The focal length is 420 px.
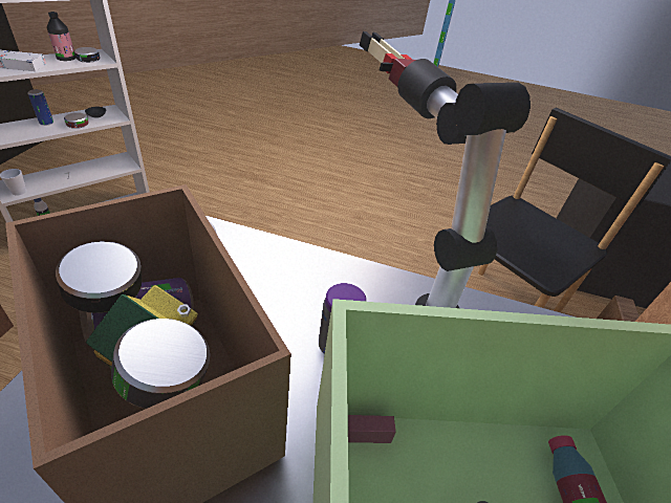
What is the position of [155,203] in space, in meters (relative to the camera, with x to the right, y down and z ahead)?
(-0.232, -0.062, 0.546)

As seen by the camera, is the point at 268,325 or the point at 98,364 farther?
the point at 98,364

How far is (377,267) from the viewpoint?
2.636 ft

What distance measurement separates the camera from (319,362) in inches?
25.00

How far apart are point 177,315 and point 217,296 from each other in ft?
0.23

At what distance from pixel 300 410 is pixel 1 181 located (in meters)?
1.96

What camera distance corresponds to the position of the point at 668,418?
47.3cm

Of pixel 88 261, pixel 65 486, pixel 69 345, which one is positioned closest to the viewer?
pixel 65 486

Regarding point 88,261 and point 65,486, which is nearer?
point 65,486

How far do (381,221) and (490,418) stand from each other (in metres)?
1.82

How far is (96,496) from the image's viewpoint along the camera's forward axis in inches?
13.99

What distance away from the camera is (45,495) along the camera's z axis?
0.47 meters

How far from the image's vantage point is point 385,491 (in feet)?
1.66

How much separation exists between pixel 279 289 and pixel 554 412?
1.477 ft

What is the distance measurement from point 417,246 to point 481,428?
1.68 m

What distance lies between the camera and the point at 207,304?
2.130 feet

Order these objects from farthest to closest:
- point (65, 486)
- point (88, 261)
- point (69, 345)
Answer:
point (69, 345)
point (88, 261)
point (65, 486)

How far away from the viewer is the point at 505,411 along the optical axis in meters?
0.56

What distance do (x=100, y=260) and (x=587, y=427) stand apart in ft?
2.21

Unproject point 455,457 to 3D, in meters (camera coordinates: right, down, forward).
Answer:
(0.155, 0.266, 0.547)

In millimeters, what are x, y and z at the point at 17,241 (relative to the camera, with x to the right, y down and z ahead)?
(-342, -11, 454)

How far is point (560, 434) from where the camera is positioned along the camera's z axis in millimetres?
586

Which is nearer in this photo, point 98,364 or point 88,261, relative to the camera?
point 88,261
